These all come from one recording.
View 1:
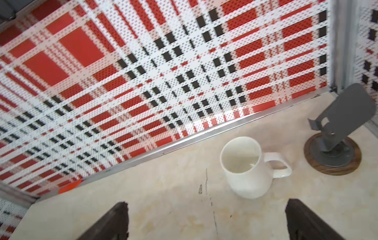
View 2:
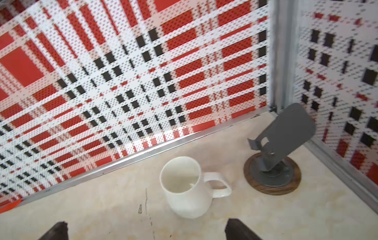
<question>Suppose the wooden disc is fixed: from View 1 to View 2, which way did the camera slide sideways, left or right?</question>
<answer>right</answer>
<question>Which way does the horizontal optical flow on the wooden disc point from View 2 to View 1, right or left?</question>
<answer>right</answer>
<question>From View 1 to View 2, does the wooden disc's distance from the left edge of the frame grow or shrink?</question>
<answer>shrink</answer>
